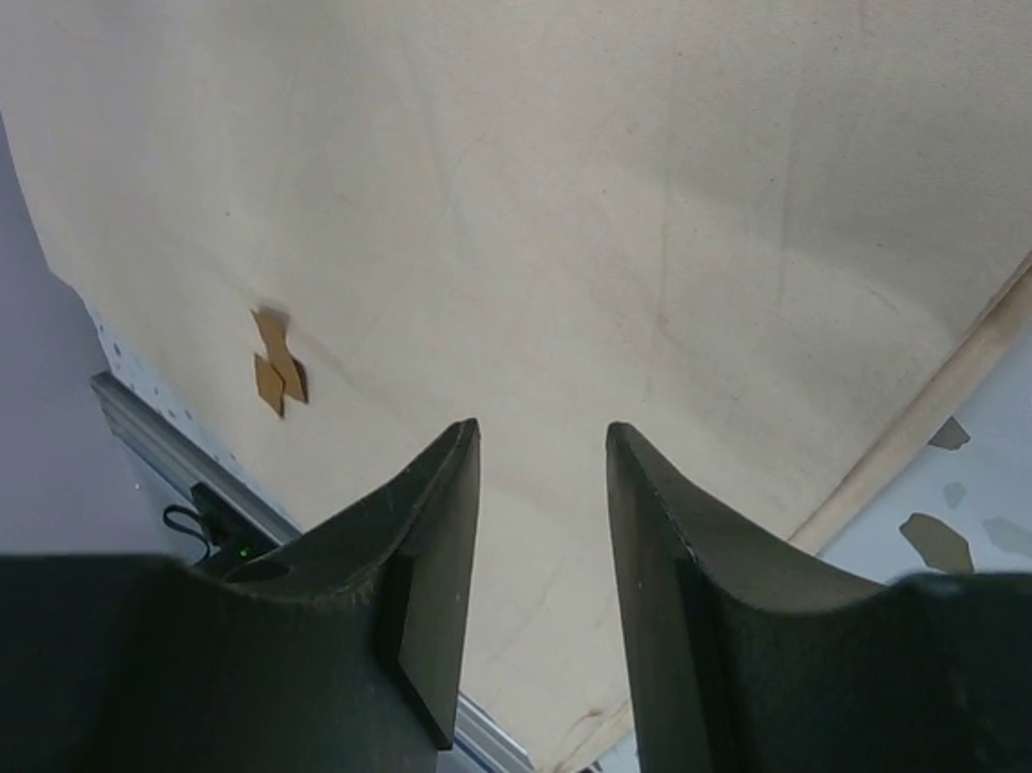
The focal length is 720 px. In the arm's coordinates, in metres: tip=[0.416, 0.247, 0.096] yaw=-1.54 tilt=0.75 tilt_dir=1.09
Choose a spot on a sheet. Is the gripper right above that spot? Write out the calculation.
Sheet: pixel (697, 171)
Where the gripper would land: (717, 304)
Gap right in the picture ≈ -0.009 m
Gap up in the picture ≈ 0.037 m
Picture right, in the arm's axes = (cos(yaw), sin(yaw)) = (cos(-1.54), sin(-1.54)) = (0.031, -1.000)
Picture up, in the arm's axes = (-sin(yaw), cos(yaw)) = (1.000, 0.031)
Move = gap right * picture right + gap up * picture up = -0.009 * (0.031, -1.000) + 0.037 * (1.000, 0.031) = (0.037, 0.010) m
New position = tip + move = (0.416, 0.247) + (0.037, 0.010) = (0.453, 0.257) m
Length of the move = sqrt(0.037^2 + 0.010^2) = 0.038 m
Lined up (within 0.02 m)? 0.038 >= 0.02, so no
